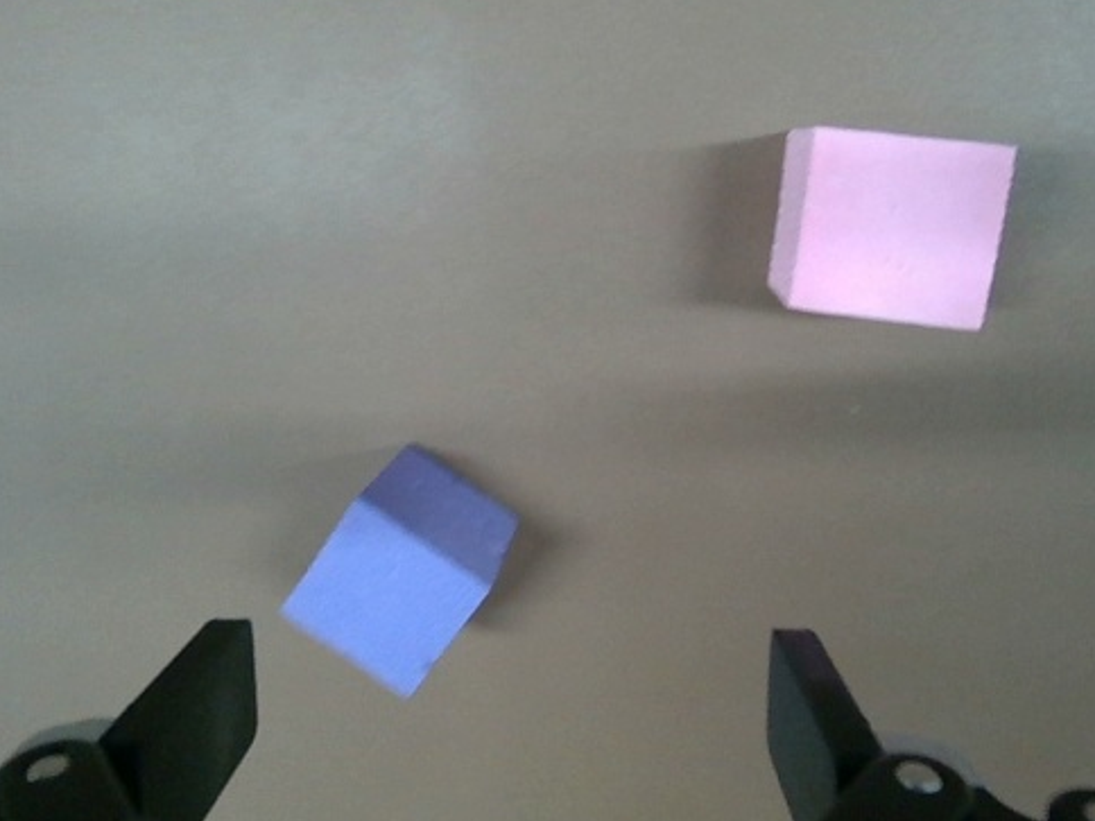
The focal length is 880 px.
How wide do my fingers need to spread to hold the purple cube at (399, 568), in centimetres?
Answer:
5.9 cm
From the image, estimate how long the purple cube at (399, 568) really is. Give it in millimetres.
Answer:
84 mm
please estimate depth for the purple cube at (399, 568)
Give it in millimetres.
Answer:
320 mm
